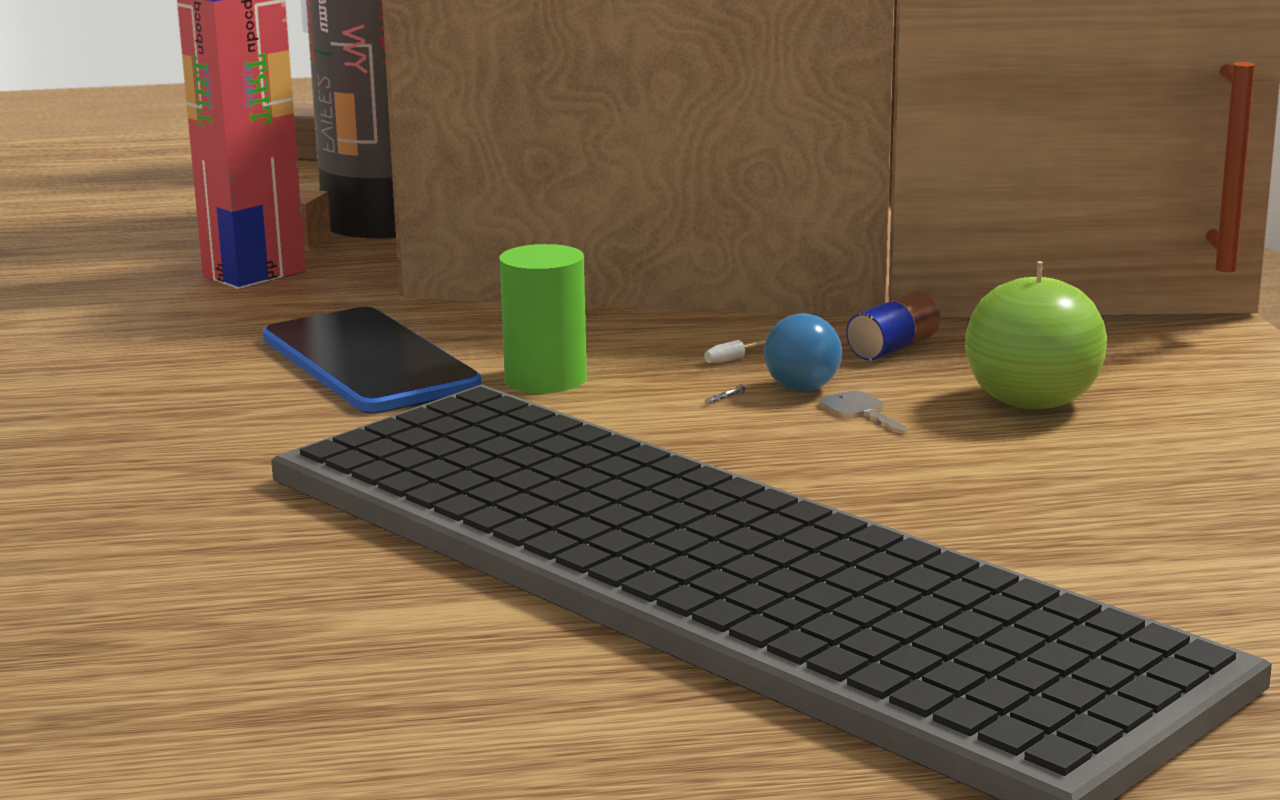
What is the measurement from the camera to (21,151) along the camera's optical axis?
1.57m

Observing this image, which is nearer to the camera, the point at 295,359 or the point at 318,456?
the point at 318,456

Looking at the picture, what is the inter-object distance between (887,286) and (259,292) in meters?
0.37

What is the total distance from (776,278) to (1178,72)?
0.24 meters

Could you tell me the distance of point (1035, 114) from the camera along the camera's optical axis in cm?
112.3

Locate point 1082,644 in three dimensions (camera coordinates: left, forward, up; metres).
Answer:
(-0.163, 0.767, -0.090)

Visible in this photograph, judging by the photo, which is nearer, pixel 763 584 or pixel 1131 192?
pixel 763 584

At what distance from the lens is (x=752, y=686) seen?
0.77m

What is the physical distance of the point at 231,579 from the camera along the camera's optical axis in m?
0.87

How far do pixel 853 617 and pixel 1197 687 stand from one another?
5.07 inches

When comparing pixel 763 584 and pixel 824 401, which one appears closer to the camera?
pixel 763 584

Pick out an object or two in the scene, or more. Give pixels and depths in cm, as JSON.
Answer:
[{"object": "bolt", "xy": [726, 394], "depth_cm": 105.6}, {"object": "plug", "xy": [731, 351], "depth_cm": 110.5}]

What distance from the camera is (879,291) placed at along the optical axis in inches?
46.05

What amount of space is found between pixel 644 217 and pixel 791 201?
0.08 meters

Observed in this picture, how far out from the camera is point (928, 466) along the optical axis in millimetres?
971

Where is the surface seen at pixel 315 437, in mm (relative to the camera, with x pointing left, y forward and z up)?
(159, 1017, -18)

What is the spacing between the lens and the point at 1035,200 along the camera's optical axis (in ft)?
3.74

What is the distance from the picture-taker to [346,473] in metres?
0.94
